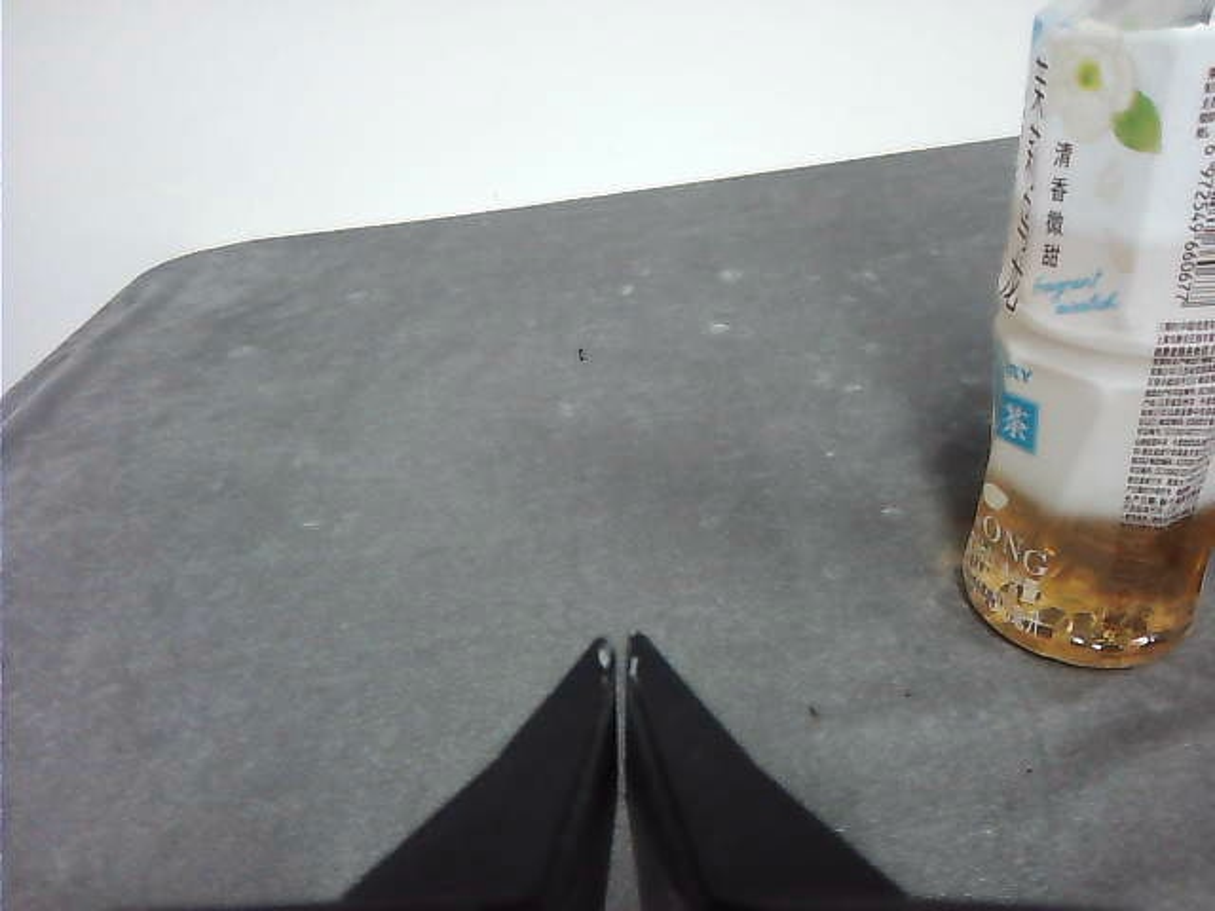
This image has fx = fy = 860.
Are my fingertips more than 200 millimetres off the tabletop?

no

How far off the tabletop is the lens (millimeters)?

203 millimetres

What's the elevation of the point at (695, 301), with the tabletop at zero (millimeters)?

0 millimetres

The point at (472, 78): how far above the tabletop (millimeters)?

98 millimetres

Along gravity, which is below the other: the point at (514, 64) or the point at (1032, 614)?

the point at (1032, 614)

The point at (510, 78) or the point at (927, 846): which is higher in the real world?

the point at (510, 78)

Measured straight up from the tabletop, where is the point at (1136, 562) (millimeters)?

46 millimetres

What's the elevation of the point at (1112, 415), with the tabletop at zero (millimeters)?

88 millimetres

